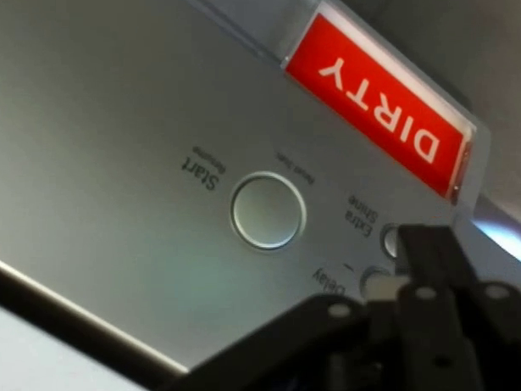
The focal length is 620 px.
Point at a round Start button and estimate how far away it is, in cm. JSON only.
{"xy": [268, 210], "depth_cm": 17.5}
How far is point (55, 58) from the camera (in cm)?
16.1
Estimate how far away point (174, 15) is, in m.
0.182
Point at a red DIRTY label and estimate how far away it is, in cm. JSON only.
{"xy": [377, 102], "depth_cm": 22.3}
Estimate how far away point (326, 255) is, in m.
0.180
